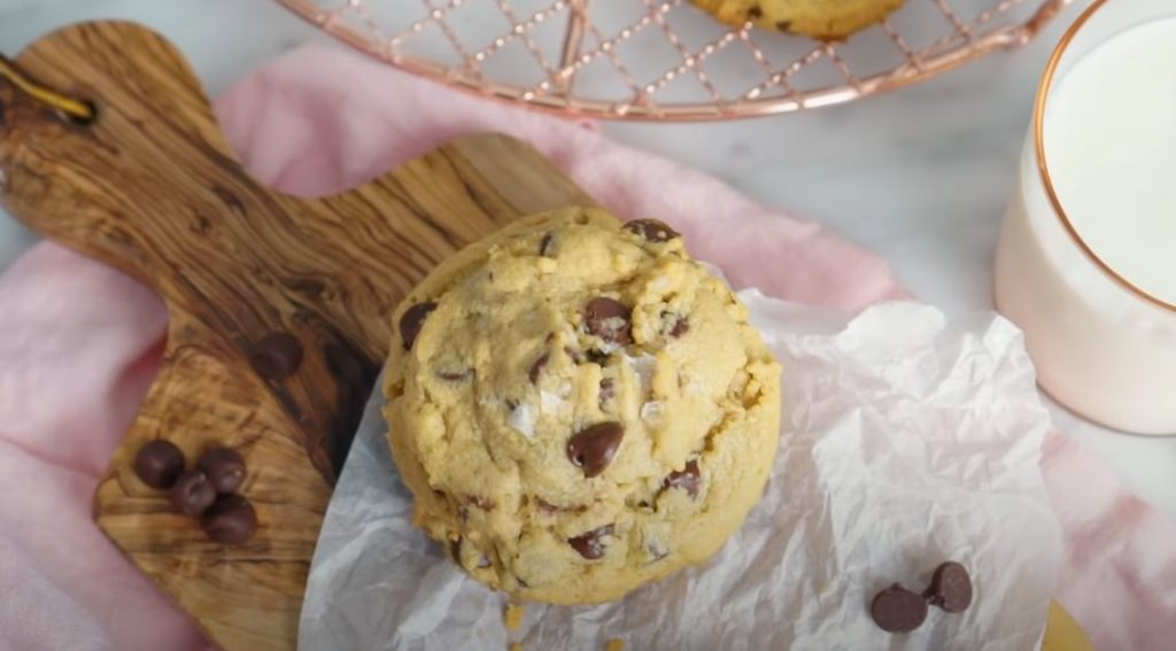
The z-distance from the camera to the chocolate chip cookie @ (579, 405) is 16.8 inches.
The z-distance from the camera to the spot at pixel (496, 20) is 22.0 inches.
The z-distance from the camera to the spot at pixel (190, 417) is 19.4 inches.
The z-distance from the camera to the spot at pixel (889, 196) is 21.3 inches.
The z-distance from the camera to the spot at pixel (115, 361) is 20.7 inches.
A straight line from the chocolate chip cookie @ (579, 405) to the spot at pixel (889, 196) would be 5.9 inches long.
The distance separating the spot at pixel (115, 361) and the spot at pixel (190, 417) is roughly 1.7 inches.
